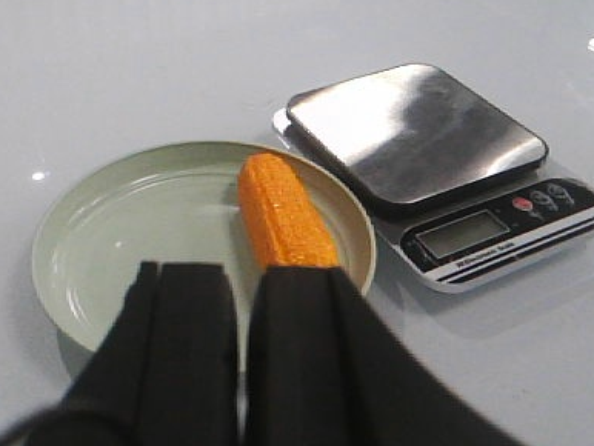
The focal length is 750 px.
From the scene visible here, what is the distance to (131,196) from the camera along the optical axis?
1.608ft

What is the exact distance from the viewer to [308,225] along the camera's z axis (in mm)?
429

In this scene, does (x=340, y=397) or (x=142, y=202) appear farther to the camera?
(x=142, y=202)

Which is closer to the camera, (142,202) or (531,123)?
(142,202)

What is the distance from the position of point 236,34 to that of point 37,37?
18.8cm

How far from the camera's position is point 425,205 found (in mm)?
465

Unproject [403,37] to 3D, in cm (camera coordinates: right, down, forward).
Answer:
(10.1, -17.4, 70.5)

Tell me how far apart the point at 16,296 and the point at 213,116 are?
22.2 cm

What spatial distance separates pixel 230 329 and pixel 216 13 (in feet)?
2.222

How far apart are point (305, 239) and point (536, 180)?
176mm

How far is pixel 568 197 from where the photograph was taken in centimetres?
49.1

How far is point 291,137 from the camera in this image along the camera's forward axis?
1.736ft

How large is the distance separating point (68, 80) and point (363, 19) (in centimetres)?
29.3

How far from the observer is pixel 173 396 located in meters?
0.086

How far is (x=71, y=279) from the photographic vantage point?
430 mm

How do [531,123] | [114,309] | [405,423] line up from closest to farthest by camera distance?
[405,423] → [114,309] → [531,123]

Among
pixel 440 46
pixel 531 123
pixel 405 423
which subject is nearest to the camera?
pixel 405 423

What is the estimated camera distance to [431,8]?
754mm

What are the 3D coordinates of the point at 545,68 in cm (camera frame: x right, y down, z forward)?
(21.6, -13.6, 66.8)

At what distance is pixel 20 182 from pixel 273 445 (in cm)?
47.8

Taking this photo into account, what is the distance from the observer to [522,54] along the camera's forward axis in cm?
68.6

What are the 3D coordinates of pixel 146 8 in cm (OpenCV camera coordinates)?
(-15.1, -21.6, 73.6)

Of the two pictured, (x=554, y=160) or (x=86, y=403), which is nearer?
(x=86, y=403)
